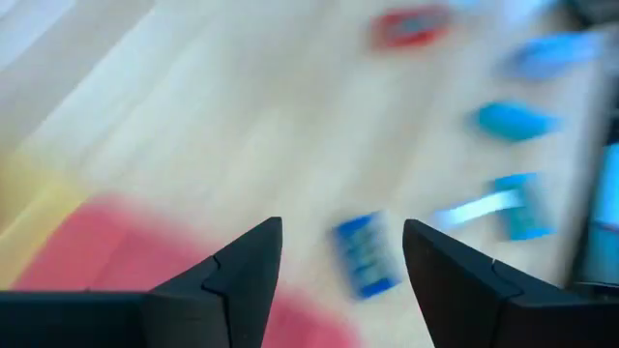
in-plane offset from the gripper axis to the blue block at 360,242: right: 3 centimetres; down: 9 centimetres
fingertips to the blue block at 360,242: 17 centimetres
